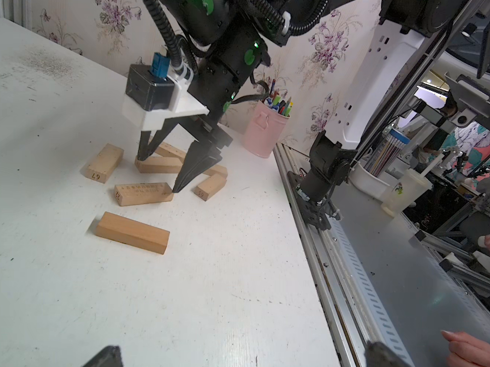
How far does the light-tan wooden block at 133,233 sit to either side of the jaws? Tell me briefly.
0.127 meters left, more or less.
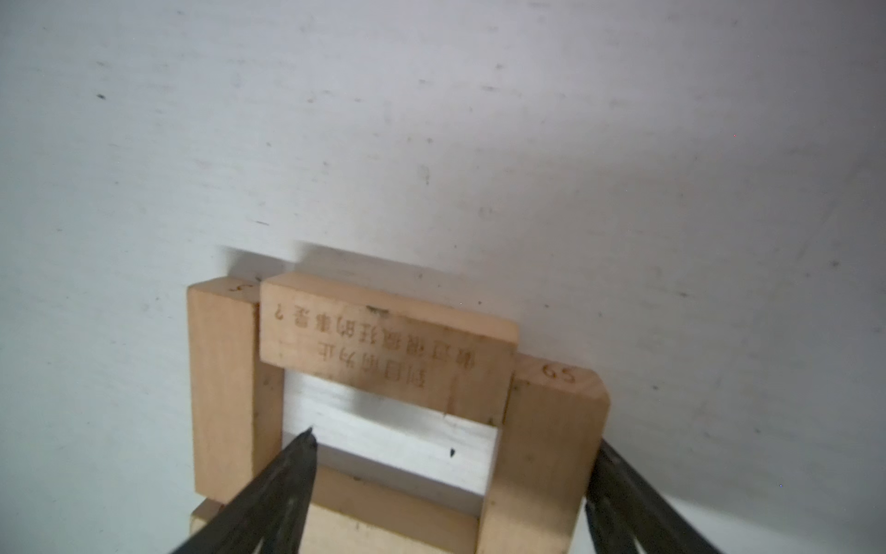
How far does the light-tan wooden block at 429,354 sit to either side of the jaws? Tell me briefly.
0.003 meters left, more or less.
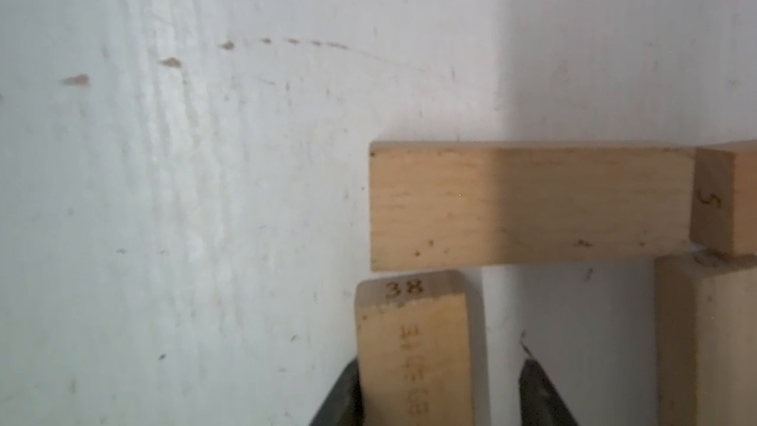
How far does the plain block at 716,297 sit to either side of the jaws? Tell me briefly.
0.069 meters right, more or less.
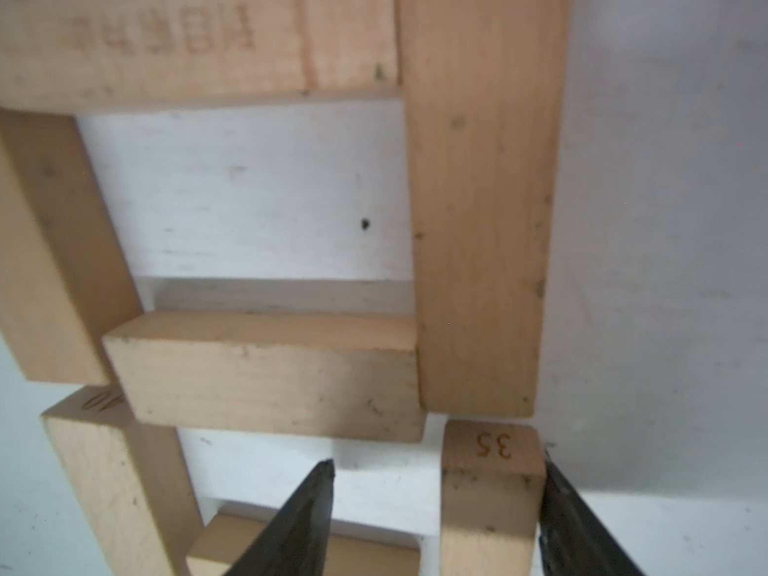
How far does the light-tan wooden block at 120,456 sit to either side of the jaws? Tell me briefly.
0.084 meters left, more or less.
